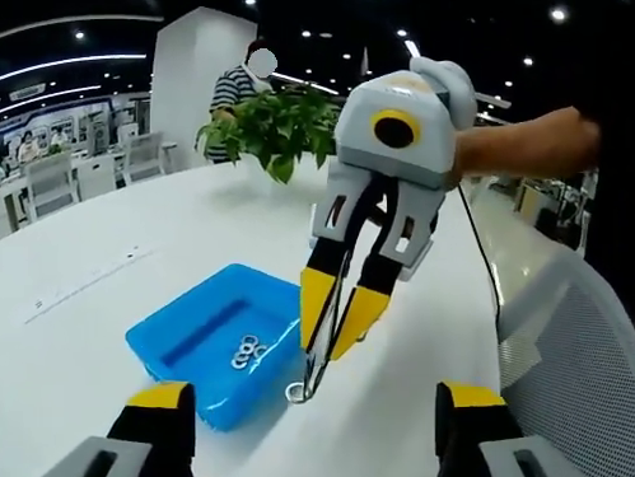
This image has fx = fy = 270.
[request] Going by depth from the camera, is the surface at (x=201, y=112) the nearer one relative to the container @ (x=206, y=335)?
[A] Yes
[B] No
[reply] B
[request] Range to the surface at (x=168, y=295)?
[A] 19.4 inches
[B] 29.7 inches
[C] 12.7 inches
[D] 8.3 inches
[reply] C
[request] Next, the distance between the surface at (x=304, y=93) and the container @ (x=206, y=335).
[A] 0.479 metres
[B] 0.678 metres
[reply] B
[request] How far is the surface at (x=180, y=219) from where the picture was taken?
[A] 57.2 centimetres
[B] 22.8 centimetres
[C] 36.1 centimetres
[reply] A
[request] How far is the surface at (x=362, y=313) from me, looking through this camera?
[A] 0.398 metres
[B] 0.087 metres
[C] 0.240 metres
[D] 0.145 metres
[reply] D
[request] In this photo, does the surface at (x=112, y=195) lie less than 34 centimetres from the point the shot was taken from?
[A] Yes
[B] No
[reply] B
